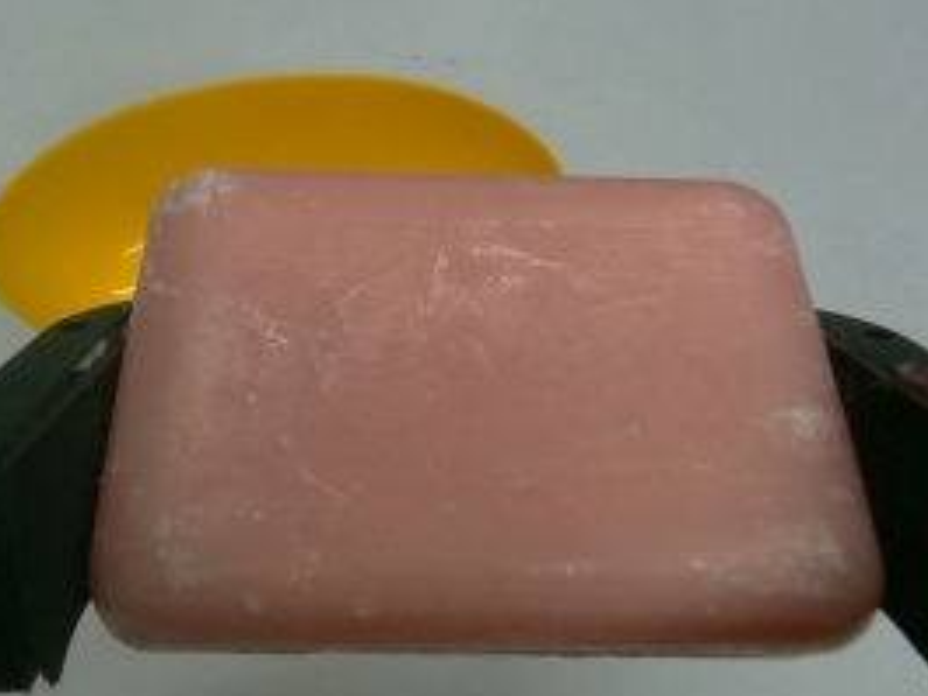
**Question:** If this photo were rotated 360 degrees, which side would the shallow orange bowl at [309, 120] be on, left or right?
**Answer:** Left

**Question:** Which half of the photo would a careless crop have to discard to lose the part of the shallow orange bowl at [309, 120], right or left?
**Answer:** Left

